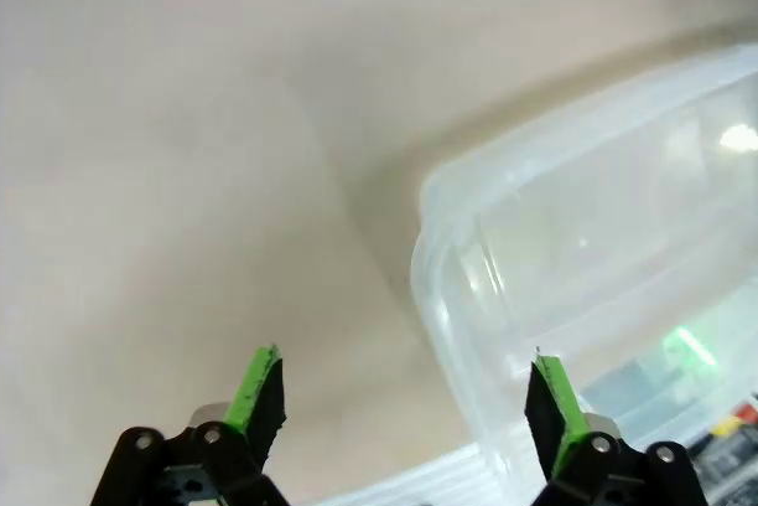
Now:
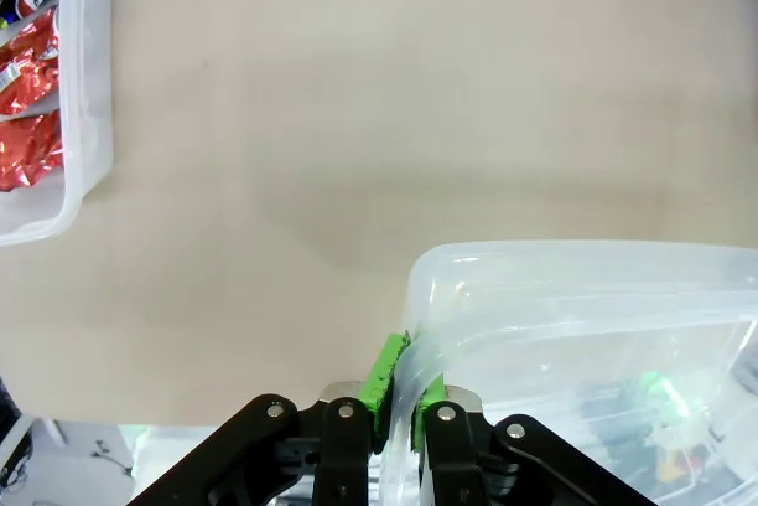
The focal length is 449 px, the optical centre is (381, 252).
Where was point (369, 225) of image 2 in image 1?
[98, 340]
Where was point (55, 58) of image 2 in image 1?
out of view
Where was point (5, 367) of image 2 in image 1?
out of view
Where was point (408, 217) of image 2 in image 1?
[126, 319]
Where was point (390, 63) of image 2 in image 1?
[18, 158]
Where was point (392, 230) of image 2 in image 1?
[121, 337]
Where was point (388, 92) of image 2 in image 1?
[30, 191]
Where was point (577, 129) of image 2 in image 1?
[278, 98]
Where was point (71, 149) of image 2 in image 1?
out of view
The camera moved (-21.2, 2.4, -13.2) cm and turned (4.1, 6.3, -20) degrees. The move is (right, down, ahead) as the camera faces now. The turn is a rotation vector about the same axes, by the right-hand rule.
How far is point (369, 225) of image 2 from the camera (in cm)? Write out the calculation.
Same point in image 1: (98, 340)
Lens distortion: too large to triangulate
Depth by eye ≈ 35.7 cm
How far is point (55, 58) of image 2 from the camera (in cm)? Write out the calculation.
Same point in image 1: out of view, so can't triangulate
Depth by eye ≈ 26.0 cm
